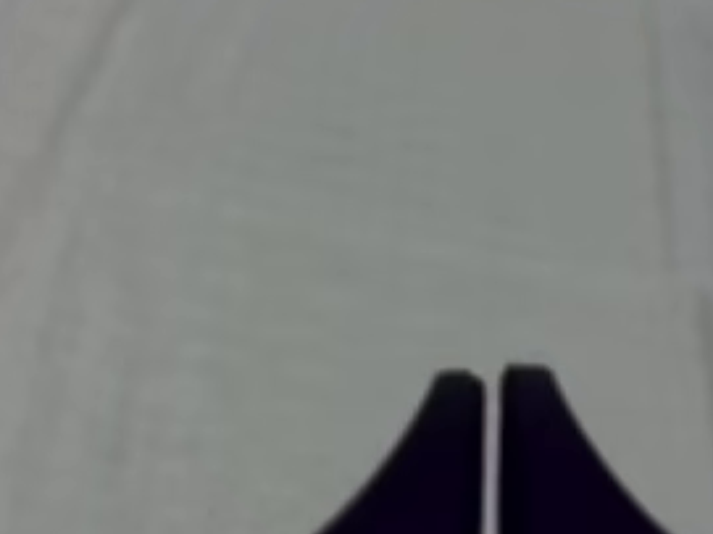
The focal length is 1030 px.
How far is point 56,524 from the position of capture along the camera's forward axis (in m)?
0.269

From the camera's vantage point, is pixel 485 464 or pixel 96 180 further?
pixel 96 180

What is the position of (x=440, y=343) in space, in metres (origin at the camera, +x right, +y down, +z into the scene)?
(0.026, 0.024, 0.318)

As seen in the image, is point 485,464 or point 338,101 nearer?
point 485,464

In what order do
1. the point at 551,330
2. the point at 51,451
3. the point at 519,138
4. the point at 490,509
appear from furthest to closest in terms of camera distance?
the point at 519,138 → the point at 551,330 → the point at 51,451 → the point at 490,509

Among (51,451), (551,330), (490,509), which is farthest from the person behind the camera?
(551,330)

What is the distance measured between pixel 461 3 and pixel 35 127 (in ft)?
0.611

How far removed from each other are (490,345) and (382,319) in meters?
0.035

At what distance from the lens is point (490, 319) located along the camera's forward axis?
12.85 inches

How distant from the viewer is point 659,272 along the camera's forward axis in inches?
13.67

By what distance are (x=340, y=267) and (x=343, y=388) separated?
0.047 m

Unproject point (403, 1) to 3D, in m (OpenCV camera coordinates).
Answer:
(0.019, -0.112, 0.424)

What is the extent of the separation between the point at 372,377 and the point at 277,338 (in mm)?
32

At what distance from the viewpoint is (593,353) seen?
1.058 ft

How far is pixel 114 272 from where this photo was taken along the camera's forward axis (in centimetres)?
32.5

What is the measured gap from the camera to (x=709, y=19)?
441 mm

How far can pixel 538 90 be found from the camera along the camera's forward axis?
0.397 metres

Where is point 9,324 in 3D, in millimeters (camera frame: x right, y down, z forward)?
(-110, 19, 309)

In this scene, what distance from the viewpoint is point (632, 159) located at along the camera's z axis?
380 mm

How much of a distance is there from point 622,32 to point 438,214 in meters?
0.140

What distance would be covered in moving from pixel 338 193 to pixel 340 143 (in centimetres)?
2.4

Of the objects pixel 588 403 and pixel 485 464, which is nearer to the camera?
pixel 485 464

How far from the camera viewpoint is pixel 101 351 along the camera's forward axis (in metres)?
0.305
